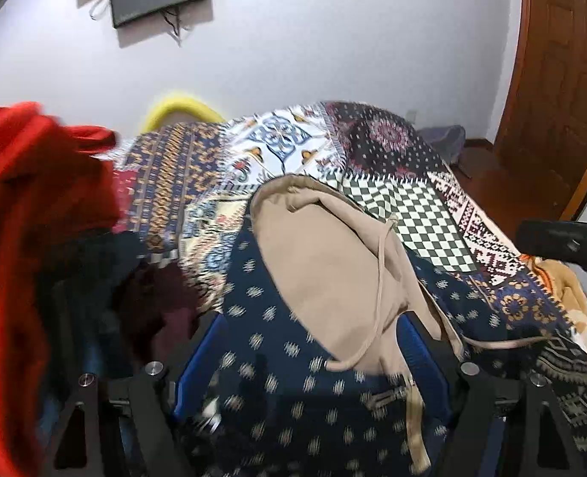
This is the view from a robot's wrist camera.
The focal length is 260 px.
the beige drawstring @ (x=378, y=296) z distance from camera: 203 millimeters
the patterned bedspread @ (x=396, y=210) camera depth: 377 millimeters
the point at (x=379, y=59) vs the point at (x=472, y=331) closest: the point at (x=472, y=331)
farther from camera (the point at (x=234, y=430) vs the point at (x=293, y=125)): the point at (x=293, y=125)
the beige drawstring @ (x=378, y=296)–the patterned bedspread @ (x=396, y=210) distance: 215 millimeters
